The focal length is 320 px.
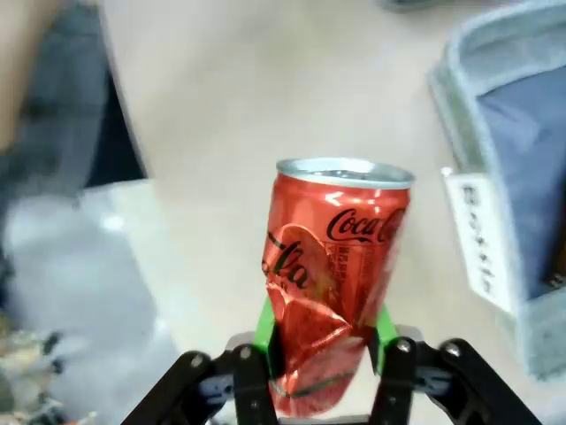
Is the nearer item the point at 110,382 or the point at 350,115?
the point at 350,115

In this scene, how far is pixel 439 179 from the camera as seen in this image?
252 mm

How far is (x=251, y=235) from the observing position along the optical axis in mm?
323

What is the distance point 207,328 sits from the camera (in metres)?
0.374

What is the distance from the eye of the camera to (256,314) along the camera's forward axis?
0.344 m

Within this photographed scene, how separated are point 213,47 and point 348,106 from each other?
0.499ft

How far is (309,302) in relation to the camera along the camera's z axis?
107 millimetres

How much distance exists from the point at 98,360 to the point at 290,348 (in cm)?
259.3

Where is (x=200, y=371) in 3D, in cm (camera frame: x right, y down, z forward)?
(-3.0, 4.8, 9.7)

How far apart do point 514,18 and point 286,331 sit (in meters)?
0.234

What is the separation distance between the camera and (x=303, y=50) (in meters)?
0.258

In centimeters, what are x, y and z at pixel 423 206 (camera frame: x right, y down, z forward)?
(11.7, -1.9, 26.2)

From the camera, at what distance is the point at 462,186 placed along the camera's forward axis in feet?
0.712

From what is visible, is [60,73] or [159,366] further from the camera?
[159,366]

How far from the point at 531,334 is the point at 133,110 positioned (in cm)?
48.6

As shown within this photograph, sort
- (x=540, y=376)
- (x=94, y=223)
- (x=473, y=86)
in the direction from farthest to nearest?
(x=94, y=223)
(x=473, y=86)
(x=540, y=376)

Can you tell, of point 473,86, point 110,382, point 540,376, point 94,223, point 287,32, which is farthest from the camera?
point 110,382

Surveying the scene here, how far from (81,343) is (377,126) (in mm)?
2681

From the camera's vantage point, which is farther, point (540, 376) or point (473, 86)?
point (473, 86)

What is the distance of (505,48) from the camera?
19.0 centimetres

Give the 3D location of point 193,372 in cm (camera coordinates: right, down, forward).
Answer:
(-3.2, 4.8, 9.7)

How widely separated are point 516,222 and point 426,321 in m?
0.128

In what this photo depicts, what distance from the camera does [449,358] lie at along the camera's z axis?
0.091 meters
